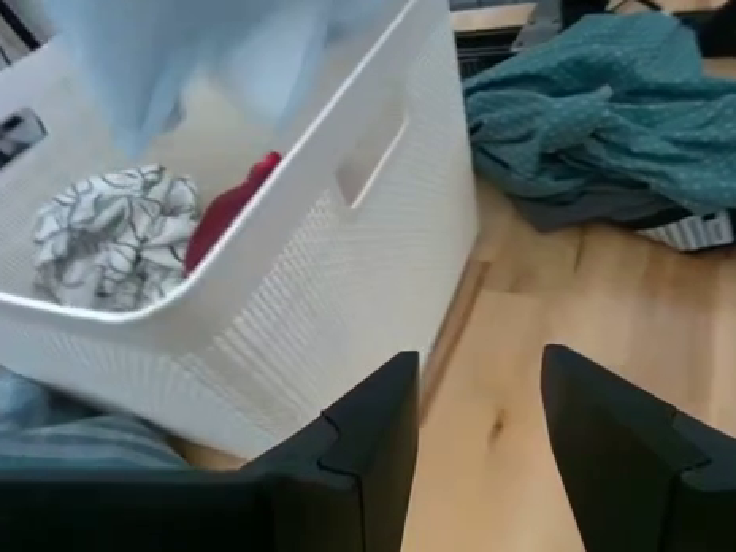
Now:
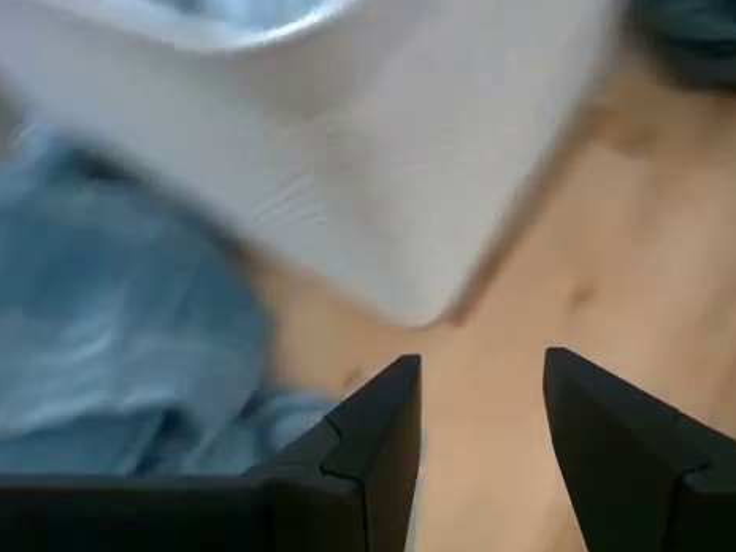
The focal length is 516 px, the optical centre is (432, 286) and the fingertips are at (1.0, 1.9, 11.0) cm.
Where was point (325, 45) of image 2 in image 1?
[198, 299]
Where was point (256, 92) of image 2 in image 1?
[159, 338]
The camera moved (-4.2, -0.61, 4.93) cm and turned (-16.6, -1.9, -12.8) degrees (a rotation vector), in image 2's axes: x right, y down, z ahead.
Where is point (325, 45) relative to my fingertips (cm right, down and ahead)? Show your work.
In image 1: (198, 299)
Lens distortion: small
Without the rotation = (198, 299) rotated by (16.6, 1.9, 12.8) degrees = (227, 95)
Parallax in x = 227 - 325 = -98 px
Pixels from centre = 227 - 432 = -205 px
Depth = (focal length * move right - pixels from centre * move ahead) / parallax = (516 * (-4.2) - (-205) * 4.93) / (-98) = (-2167.2 - (-1010.65)) / (-98) = -1156.55 / (-98) = 11.8 cm
Right of the camera = (x - centre x) * depth / focal length = (325 - 432) * 11.8 / 516 = -2.4 cm
Down from the camera = (y - centre y) * depth / focal length = (45 - 286) * 11.8 / 516 = -5.5 cm
Offset = (right, down, depth) - fingertips = (-2.4, -5.5, 11.8) - (1.0, 1.9, 11.0) = (-3.4, -7.4, 0.8) cm
Between the fingers? no
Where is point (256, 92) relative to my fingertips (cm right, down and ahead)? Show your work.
In image 1: (159, 338)
Lens distortion: small
Without the rotation = (159, 338) rotated by (16.6, 1.9, 12.8) degrees = (185, 127)
Parallax in x = 185 - 256 = -71 px
Pixels from centre = 185 - 432 = -247 px
Depth = (focal length * move right - pixels from centre * move ahead) / parallax = (516 * (-4.2) - (-247) * 4.93) / (-71) = (-2167.2 - (-1217.71)) / (-71) = -949.49 / (-71) = 13.4 cm
Right of the camera = (x - centre x) * depth / focal length = (256 - 432) * 13.4 / 516 = -4.6 cm
Down from the camera = (y - centre y) * depth / focal length = (92 - 286) * 13.4 / 516 = -5.0 cm
Offset = (right, down, depth) - fingertips = (-4.6, -5.0, 13.4) - (1.0, 1.9, 11.0) = (-5.6, -6.9, 2.4) cm
Between the fingers? no
